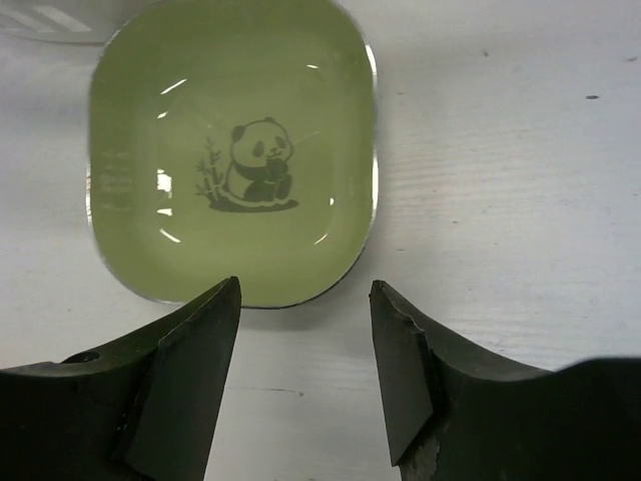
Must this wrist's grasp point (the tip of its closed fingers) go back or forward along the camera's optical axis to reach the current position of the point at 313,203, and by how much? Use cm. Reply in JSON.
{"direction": "forward", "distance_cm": 5.0}

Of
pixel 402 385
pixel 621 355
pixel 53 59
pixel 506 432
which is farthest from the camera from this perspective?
pixel 53 59

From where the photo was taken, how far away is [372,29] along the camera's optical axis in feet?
0.642

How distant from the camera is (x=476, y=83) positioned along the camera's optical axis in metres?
0.185

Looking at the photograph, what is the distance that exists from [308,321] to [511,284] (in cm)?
10.1

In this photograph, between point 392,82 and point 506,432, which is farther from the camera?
point 392,82

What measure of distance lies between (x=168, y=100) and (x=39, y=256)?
130mm

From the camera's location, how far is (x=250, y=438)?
8.23 inches

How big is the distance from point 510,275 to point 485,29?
4.60 inches

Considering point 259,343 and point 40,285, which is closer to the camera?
point 259,343

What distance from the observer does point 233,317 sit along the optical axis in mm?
139

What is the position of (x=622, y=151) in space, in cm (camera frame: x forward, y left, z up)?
(17.3, -13.4, 4.2)

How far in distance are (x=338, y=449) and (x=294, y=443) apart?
0.023 metres

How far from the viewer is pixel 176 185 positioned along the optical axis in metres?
0.217

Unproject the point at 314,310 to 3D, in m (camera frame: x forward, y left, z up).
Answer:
(0.205, 0.003, -0.033)

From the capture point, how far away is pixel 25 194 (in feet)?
0.801

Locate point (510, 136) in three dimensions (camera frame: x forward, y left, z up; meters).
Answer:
(0.183, -0.089, 0.052)

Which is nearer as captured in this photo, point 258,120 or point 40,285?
point 258,120

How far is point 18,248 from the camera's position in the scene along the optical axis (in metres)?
0.246

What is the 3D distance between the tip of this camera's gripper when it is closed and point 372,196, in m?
0.048

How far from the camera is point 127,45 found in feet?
0.635

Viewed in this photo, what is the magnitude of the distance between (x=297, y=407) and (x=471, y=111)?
173 mm

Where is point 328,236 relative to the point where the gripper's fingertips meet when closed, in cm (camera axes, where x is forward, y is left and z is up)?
(4.2, -1.0, 2.1)

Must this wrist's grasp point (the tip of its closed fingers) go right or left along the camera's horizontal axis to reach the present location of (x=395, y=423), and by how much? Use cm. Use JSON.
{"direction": "right", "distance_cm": 2.6}

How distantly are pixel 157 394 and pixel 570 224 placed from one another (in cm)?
18.2

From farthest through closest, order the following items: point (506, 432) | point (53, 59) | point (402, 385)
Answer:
point (53, 59) → point (402, 385) → point (506, 432)

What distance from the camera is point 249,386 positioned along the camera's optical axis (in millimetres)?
211
